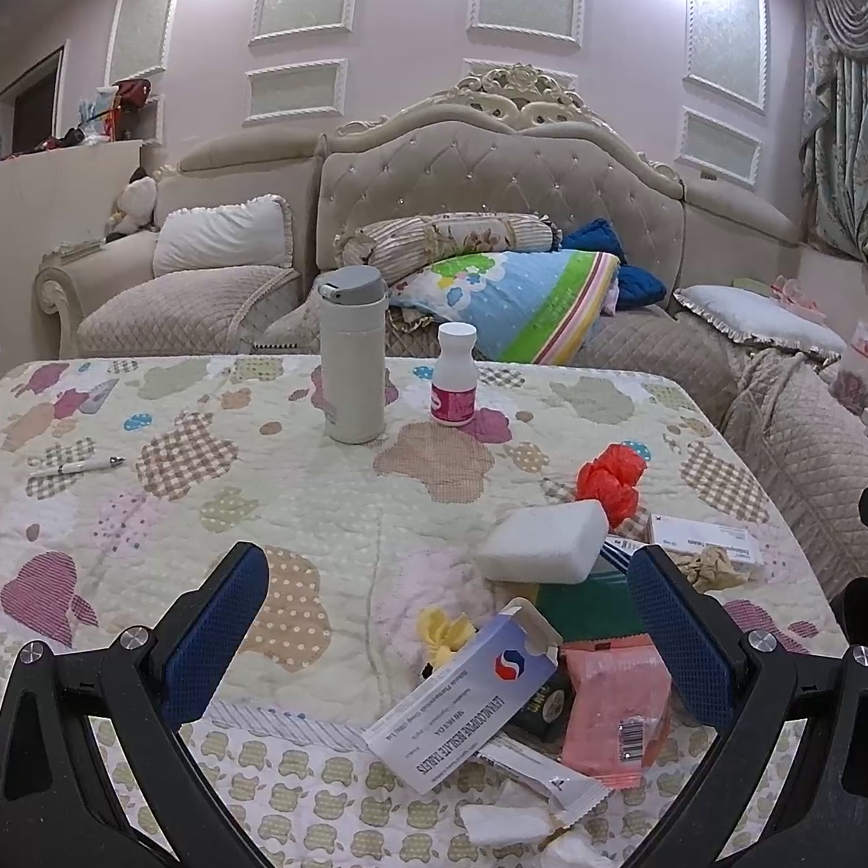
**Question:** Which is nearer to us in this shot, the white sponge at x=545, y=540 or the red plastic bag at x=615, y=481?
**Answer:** The white sponge.

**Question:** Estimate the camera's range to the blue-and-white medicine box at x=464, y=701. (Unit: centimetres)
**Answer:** Approx. 19.6 centimetres.

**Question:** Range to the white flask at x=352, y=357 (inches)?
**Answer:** Approx. 15.1 inches.

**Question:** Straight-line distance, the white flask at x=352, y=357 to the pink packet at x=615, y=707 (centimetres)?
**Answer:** Approx. 34.5 centimetres.

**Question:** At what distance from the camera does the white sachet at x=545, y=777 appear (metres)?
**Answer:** Approx. 0.156 metres.

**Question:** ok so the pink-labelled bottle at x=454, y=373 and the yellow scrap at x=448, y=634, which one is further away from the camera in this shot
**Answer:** The pink-labelled bottle.

